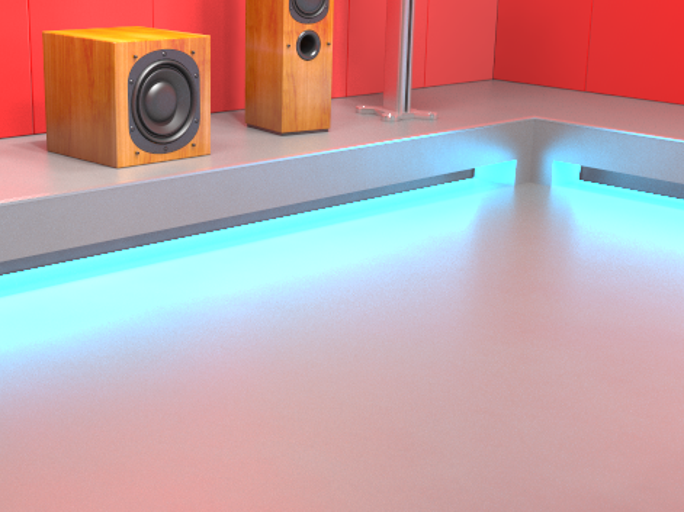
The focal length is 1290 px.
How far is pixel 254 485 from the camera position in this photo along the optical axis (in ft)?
7.50

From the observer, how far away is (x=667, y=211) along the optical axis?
15.0 ft

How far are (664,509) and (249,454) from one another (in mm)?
766

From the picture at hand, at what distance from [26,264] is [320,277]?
2.69ft

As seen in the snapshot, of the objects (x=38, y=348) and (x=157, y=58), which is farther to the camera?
(x=157, y=58)

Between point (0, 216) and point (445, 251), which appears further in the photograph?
point (445, 251)

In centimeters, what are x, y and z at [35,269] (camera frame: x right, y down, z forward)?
(-86, 4, 361)

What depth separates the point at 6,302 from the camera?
130 inches

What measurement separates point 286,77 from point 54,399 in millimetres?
1923

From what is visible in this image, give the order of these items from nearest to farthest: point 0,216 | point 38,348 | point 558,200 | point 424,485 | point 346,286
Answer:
point 424,485 < point 38,348 < point 0,216 < point 346,286 < point 558,200

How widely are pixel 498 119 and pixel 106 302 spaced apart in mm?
2039

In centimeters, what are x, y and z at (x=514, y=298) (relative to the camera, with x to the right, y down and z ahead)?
(47, 11, 347)

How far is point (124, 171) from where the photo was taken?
12.1 ft

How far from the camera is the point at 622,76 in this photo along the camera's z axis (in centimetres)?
555

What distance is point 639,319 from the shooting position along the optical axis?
3316 millimetres

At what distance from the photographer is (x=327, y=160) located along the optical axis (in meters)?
4.13

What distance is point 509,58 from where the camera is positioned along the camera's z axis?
5932mm

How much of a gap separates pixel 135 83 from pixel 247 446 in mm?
1590

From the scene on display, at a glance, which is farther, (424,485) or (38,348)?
(38,348)

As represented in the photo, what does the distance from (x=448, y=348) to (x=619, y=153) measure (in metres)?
1.91

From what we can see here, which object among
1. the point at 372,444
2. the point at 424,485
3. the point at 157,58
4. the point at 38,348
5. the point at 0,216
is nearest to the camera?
the point at 424,485

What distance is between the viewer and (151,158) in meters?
3.82

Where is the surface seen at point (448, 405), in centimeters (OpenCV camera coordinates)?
(22, 31, 269)
